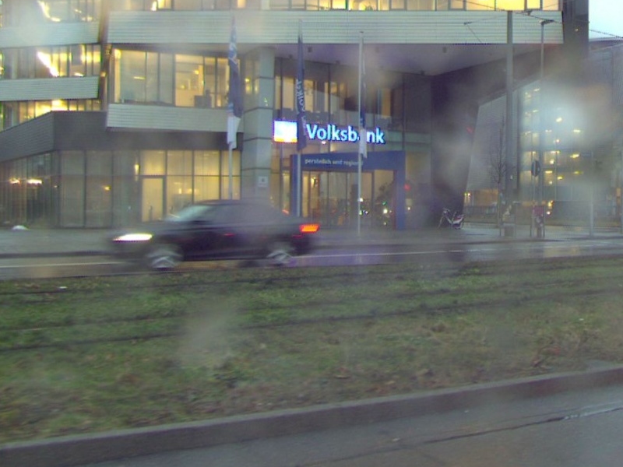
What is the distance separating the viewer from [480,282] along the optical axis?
1217 centimetres

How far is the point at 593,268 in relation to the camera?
48.1 ft

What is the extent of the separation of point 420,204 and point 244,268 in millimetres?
28801

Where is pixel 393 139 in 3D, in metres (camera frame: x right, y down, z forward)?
(4.64, -5.07, 42.63)

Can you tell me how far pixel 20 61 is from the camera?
5646cm

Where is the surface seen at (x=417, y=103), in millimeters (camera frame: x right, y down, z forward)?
(6275, -7282, 44266)

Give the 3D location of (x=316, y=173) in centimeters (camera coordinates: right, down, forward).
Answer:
(35, -337, 4469)

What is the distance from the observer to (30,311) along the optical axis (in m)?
9.48

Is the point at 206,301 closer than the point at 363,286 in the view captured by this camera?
Yes

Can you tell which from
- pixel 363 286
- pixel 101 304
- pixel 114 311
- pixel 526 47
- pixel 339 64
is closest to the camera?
pixel 114 311

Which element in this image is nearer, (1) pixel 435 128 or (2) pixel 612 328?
(2) pixel 612 328

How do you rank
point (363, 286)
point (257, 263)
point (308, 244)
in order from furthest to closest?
point (308, 244) → point (257, 263) → point (363, 286)

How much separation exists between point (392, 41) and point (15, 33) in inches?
1286

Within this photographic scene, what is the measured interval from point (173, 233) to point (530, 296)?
8.31m

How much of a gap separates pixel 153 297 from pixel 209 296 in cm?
76

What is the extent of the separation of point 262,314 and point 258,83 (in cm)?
2799

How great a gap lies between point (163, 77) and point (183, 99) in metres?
1.35

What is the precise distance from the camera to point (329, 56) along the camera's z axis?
129ft

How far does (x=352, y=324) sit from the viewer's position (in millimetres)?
8294

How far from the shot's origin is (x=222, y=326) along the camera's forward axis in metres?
8.18

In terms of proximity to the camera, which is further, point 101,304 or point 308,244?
point 308,244

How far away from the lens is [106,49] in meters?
38.7

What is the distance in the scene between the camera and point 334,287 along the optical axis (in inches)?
459
